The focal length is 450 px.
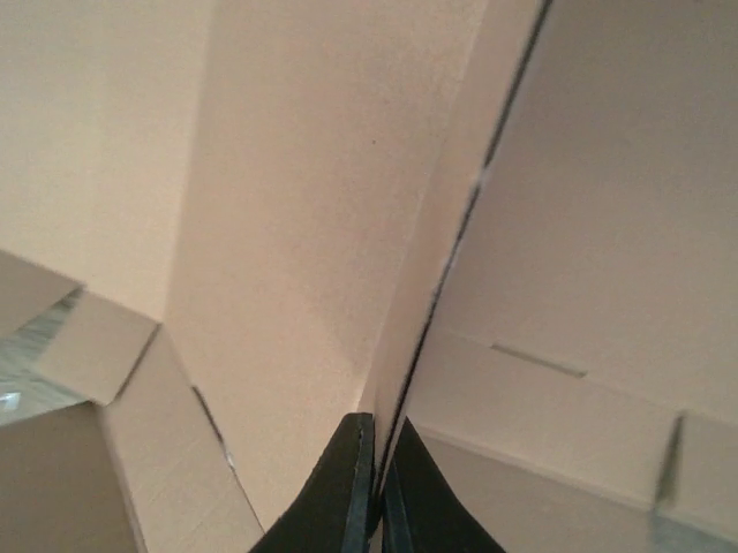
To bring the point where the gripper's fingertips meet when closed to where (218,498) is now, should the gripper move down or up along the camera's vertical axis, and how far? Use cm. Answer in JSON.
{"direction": "down", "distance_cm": 8.4}

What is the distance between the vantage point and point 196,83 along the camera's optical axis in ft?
0.870

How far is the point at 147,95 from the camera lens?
0.265 m

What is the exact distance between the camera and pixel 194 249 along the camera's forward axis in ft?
0.901

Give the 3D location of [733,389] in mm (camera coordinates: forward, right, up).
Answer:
(268, 221, -68)

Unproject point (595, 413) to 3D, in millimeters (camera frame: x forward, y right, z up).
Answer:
(275, 141, -84)

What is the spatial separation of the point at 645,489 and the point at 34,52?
1.429 feet

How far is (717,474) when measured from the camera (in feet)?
0.870

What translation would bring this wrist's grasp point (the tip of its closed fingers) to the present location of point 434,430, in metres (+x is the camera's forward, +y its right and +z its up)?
(0.184, 0.040, -0.061)

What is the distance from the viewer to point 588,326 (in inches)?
10.53

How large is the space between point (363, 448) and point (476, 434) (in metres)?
0.224

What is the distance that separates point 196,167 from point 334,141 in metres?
0.118

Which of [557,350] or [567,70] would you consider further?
[557,350]

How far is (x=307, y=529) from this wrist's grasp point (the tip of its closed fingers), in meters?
0.042

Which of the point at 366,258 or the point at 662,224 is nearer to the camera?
the point at 366,258

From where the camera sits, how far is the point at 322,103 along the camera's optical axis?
7.93 inches

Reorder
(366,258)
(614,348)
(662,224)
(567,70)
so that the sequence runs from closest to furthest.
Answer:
(366,258)
(567,70)
(662,224)
(614,348)

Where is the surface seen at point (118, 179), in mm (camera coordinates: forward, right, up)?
(276, -153, 60)

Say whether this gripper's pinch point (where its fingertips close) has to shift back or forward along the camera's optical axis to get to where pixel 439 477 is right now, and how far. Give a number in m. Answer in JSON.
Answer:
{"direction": "back", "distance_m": 0.030}

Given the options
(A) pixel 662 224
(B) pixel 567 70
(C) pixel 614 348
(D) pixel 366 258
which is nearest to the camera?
(D) pixel 366 258

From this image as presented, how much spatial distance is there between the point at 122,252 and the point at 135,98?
0.312ft

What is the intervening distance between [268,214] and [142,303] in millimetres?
125

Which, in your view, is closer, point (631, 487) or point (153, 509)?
point (153, 509)

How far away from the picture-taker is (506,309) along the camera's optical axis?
0.879 feet

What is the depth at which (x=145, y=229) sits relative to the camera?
283 mm

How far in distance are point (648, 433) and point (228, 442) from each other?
0.251 metres

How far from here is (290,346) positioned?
0.216 metres
